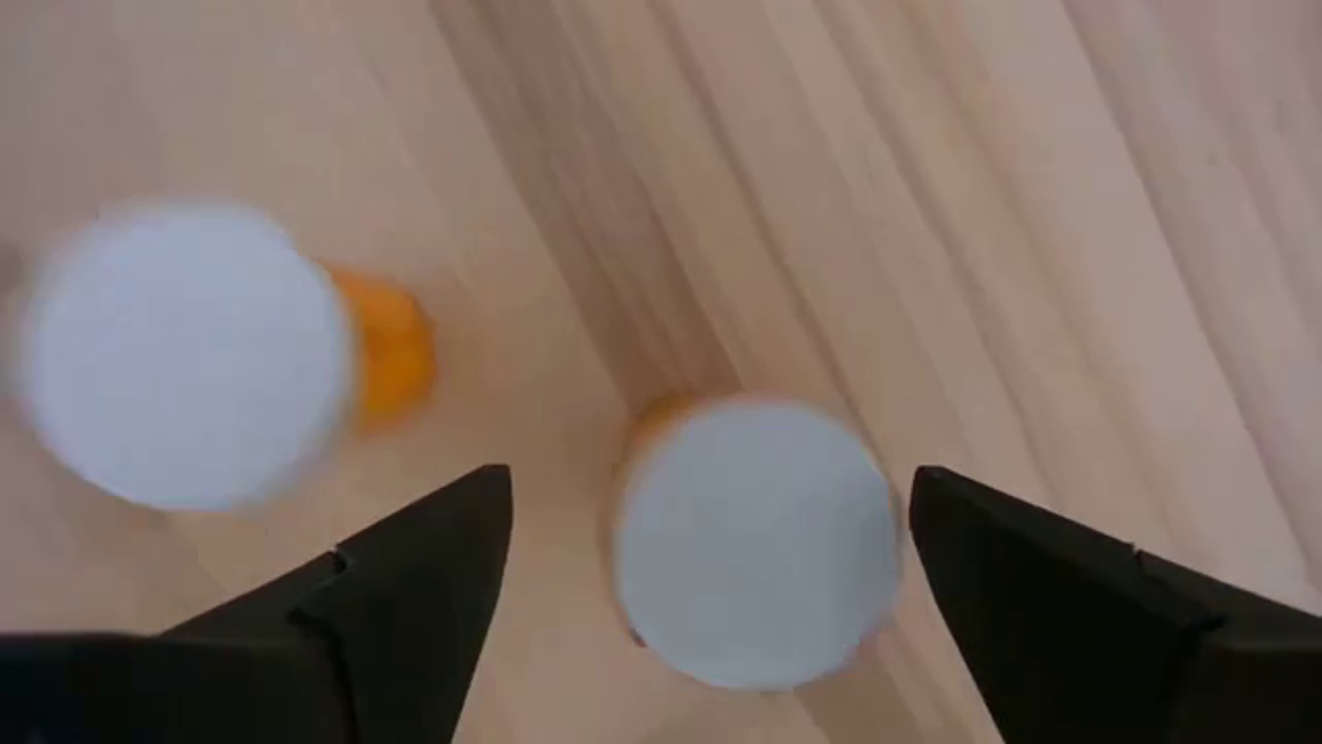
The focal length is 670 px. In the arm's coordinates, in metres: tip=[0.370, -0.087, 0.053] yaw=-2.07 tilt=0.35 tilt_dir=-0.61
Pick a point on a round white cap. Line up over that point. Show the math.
Round white cap: at (754, 528)
Where the gripper would land: (717, 490)
Error right in the image ~ 0.006 m
Error up in the image ~ -0.006 m
Image right, in the arm's axes = (cos(yaw), sin(yaw)) = (cos(-2.07), sin(-2.07)) = (-0.479, -0.878)
Image up, in the arm's axes = (-sin(yaw), cos(yaw)) = (0.878, -0.479)
Move = error right * image right + error up * image up = 0.006 * (-0.479, -0.878) + (-0.006) * (0.878, -0.479) = (-0.008, -0.002) m
Goal = tip + move = (0.370, -0.087) + (-0.008, -0.002) = (0.362, -0.089) m
Length of the move = sqrt((-0.008)**2 + (-0.002)**2) = 0.008 m
Lined up before the move (within 0.02 m)? 0.008 < 0.02, so yes
